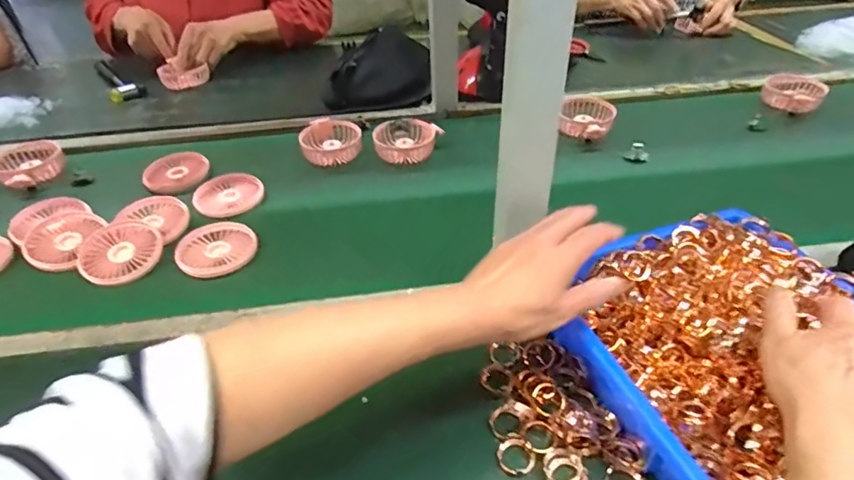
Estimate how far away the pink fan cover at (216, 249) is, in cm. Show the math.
Endpoints: (174, 261), (258, 238)
Physical span ~ 10.4 cm
Apparent span = sqrt((258 - 174)**2 + (261 - 238)**2) = 87 px
Focal length ~ 530 px
Distance from the camera = focal length * physical span / apparent span = 530 * 10.4 / 87 = 63.4 cm
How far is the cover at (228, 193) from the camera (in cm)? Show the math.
Endpoints: (192, 205), (264, 184)
Physical span ~ 10.0 cm
Apparent span = sqrt((264 - 192)**2 + (205 - 184)**2) = 75 px
Distance from the camera = focal length * physical span / apparent span = 530 * 10.0 / 75 = 70.7 cm
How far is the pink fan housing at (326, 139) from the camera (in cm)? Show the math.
Endpoints: (298, 142), (362, 142)
Physical span ~ 9.7 cm
Apparent span = 362 - 298 = 64 px
Distance from the camera = focal length * physical span / apparent span = 530 * 9.7 / 64 = 80.3 cm
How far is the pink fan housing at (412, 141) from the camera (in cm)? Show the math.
Endpoints: (371, 133), (443, 133)
Physical span ~ 10.9 cm
Apparent span = 443 - 371 = 72 px
Distance from the camera = focal length * physical span / apparent span = 530 * 10.9 / 72 = 80.2 cm
